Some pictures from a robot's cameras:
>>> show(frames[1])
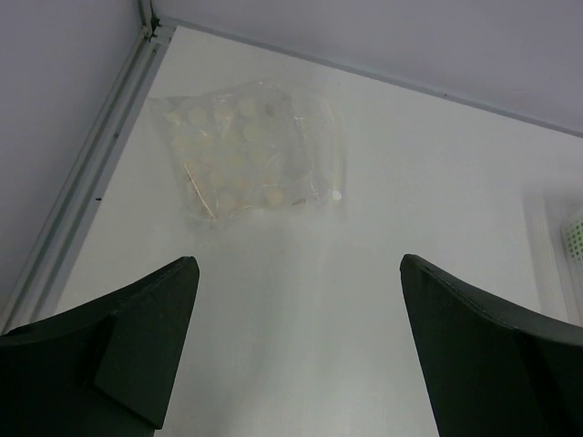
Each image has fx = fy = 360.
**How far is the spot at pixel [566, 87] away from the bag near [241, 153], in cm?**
65 centimeters

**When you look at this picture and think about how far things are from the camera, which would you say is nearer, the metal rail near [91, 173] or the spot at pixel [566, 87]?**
the metal rail near [91, 173]

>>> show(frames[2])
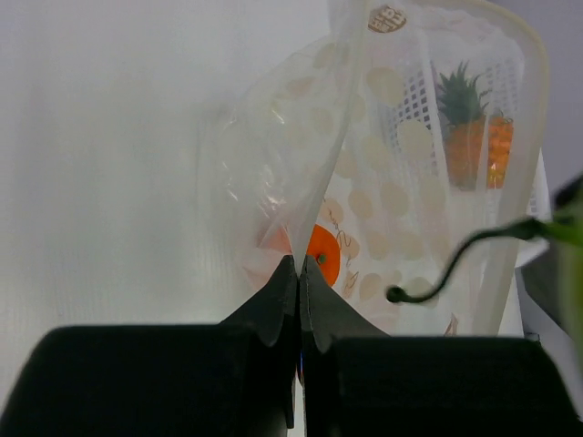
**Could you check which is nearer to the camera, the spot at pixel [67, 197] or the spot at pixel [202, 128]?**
the spot at pixel [67, 197]

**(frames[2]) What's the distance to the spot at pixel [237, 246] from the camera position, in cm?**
34 centimeters

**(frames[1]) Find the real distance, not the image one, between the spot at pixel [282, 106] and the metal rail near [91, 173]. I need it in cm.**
33 centimeters

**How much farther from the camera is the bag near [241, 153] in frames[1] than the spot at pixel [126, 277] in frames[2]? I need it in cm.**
30 centimeters

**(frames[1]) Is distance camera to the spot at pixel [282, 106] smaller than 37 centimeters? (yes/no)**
no

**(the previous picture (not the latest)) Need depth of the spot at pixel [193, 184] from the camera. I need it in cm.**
54 centimeters

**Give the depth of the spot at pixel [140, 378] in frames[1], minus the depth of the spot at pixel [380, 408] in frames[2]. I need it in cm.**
7 centimeters

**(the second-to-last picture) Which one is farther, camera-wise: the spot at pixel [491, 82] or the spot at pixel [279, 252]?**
the spot at pixel [491, 82]

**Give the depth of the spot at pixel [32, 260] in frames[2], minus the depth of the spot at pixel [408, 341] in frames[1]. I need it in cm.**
-26 centimeters

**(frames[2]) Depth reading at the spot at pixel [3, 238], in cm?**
24 centimeters

